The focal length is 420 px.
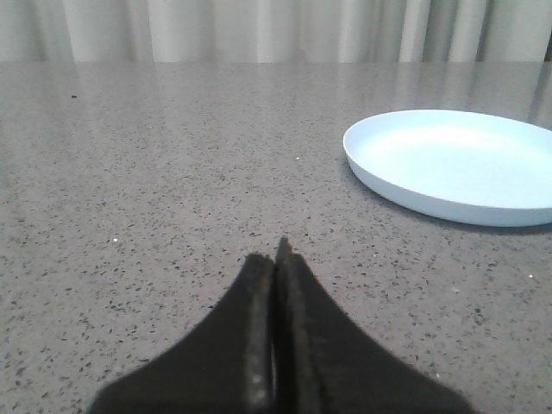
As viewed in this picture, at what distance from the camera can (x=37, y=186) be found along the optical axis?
0.315 metres

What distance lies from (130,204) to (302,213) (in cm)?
11.7

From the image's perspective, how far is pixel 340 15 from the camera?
0.684 metres

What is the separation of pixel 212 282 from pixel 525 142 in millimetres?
304

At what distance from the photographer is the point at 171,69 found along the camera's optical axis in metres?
0.666

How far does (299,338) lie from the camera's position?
0.255 feet

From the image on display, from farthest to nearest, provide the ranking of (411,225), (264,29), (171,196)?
(264,29), (171,196), (411,225)

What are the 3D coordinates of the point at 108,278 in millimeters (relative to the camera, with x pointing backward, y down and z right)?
(-222, 47, -88)

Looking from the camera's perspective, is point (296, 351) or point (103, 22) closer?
point (296, 351)

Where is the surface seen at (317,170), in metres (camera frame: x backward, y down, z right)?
(-0.340, -0.014, 0.033)

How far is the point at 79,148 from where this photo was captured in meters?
0.378

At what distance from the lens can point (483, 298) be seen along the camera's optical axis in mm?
208

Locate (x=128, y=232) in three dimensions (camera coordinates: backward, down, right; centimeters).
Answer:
(-26.0, 2.7, -9.0)

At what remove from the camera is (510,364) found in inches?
6.87

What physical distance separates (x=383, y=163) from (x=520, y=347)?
0.191 meters

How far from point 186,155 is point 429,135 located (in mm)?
225

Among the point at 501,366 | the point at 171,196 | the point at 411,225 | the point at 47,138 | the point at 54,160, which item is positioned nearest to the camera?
the point at 501,366

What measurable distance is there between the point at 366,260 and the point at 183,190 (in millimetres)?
144

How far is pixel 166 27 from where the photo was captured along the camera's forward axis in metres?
0.681

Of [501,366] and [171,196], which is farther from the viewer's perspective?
[171,196]

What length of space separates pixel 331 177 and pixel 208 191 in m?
0.096

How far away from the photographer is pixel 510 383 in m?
0.166

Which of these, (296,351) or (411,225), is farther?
(411,225)
